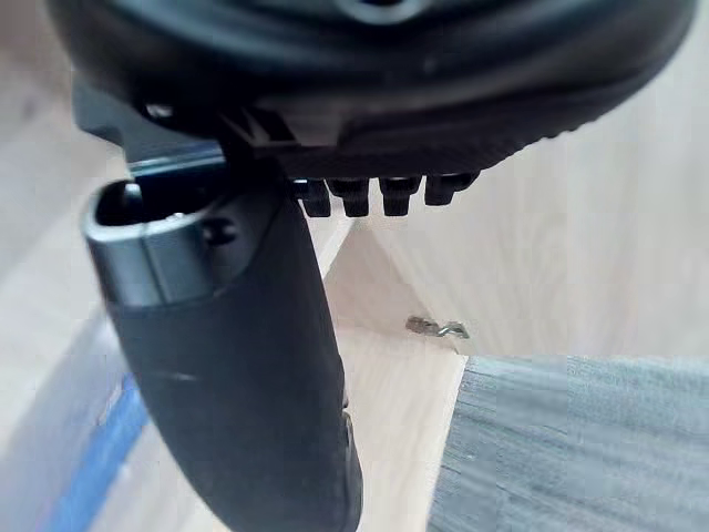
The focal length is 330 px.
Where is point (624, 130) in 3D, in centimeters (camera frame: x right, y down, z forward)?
(16.4, -8.9, 20.6)

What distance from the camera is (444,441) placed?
60.5 cm

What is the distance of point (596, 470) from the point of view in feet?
1.608

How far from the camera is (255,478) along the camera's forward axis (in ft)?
0.213

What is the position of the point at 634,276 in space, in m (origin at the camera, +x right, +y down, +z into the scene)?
(0.258, 0.004, 0.314)

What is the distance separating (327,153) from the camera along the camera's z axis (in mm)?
61

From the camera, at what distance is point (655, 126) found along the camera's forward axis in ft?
0.651

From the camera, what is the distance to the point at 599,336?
0.426 m

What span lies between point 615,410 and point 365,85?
665 millimetres

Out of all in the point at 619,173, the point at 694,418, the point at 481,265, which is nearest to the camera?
the point at 619,173

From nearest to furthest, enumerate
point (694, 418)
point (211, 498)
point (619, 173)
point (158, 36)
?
point (158, 36), point (211, 498), point (619, 173), point (694, 418)

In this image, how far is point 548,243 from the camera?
0.313 meters

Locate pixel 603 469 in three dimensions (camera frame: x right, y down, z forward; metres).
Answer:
(0.356, 0.291, 0.488)

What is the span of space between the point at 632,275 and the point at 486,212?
6.02 inches

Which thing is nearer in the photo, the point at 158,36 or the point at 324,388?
the point at 158,36

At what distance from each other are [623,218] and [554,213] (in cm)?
4.9

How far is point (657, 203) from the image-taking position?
0.242m

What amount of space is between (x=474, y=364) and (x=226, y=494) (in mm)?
659

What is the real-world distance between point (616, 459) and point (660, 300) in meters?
0.301

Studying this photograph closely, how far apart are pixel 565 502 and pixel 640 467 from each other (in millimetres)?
117

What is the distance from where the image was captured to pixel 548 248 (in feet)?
1.046

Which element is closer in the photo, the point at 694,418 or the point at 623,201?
the point at 623,201

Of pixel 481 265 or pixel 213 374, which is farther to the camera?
pixel 481 265
